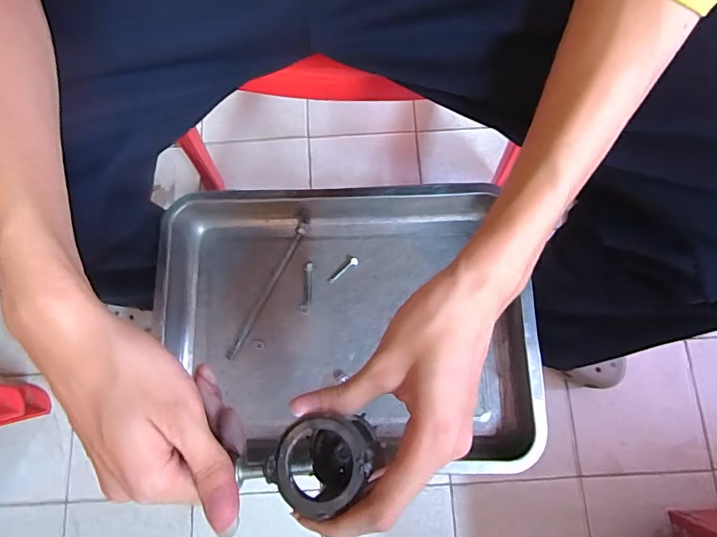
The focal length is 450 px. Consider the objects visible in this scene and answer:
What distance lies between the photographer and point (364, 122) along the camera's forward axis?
851mm

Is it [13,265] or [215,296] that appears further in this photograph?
[215,296]

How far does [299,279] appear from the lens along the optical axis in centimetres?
51.8

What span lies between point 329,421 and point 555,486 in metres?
0.63

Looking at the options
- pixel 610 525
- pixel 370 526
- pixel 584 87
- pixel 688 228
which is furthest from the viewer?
pixel 610 525

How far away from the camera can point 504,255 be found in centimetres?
23.3

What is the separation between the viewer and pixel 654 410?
740 mm

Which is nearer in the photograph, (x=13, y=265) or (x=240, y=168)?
(x=13, y=265)

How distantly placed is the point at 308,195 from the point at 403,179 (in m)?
0.36

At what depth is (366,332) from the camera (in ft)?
1.69

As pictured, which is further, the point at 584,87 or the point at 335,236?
the point at 335,236

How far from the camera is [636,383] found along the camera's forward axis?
2.473 ft

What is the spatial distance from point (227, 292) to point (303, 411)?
0.30 meters

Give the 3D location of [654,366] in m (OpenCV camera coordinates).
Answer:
(0.492, 0.163, 0.759)

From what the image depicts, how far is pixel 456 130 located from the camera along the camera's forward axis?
33.49 inches

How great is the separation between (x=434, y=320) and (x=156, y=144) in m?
0.29

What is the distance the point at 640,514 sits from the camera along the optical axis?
0.71 metres

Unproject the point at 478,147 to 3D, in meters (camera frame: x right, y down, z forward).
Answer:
(0.222, -0.225, 0.836)

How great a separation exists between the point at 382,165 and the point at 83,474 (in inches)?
28.21

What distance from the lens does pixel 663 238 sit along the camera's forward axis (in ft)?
0.91

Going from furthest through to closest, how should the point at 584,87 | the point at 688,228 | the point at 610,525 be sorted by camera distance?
the point at 610,525, the point at 688,228, the point at 584,87

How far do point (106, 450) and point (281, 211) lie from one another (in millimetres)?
364

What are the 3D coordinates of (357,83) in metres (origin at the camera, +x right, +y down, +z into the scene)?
(-0.001, -0.176, 0.430)
